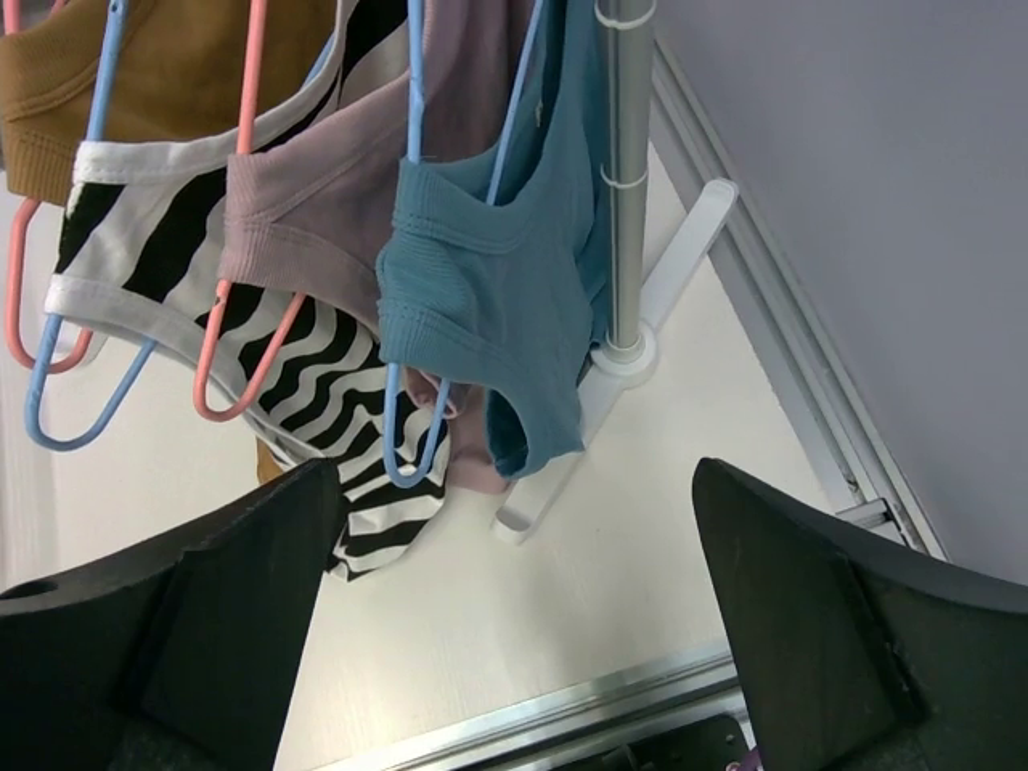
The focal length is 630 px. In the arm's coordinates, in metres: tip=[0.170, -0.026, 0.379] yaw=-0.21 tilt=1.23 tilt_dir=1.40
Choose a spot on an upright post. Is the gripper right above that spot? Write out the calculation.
Upright post: pixel (624, 193)
Spot straight below the gripper: (584, 580)
Gap right in the picture ~ 0.038 m
Gap up in the picture ~ 0.166 m
Picture right, in the arm's axes = (cos(yaw), sin(yaw)) = (cos(-0.21), sin(-0.21)) = (0.978, -0.208)
Picture up, in the arm's axes = (-sin(yaw), cos(yaw)) = (0.208, 0.978)
Move = gap right * picture right + gap up * picture up = 0.038 * (0.978, -0.208) + 0.166 * (0.208, 0.978) = (0.072, 0.154) m
New position = tip + move = (0.170, -0.026) + (0.072, 0.154) = (0.242, 0.128) m
Distance to move = sqrt(0.072**2 + 0.154**2) = 0.170 m
Lined up (within 0.02 m)? 0.170 >= 0.02, so no
